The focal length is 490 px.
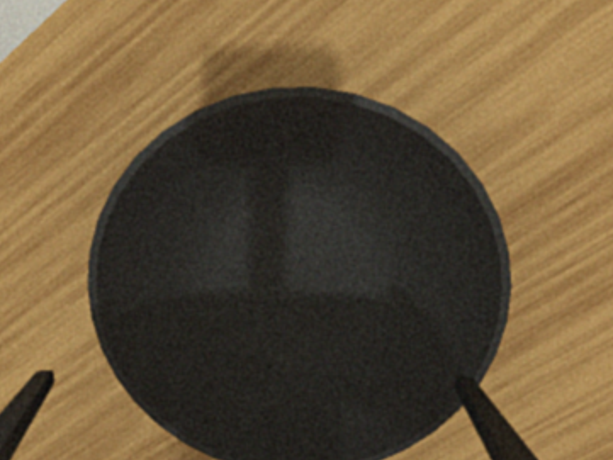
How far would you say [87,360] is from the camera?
22.1cm

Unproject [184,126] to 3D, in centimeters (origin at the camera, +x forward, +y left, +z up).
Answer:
(15.0, 3.9, 3.3)

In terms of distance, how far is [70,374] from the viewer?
223 mm

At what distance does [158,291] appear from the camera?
7.59 inches

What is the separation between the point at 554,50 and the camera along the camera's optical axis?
0.189m

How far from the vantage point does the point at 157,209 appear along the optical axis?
0.178 meters

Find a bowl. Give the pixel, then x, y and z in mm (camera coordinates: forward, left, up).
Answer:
[299,280], at (208, 4, -21)

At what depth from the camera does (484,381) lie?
9.07 inches

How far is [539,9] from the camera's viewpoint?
0.604 feet

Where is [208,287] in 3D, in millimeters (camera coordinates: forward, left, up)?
(207, 43, -25)

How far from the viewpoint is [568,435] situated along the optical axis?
0.788 ft
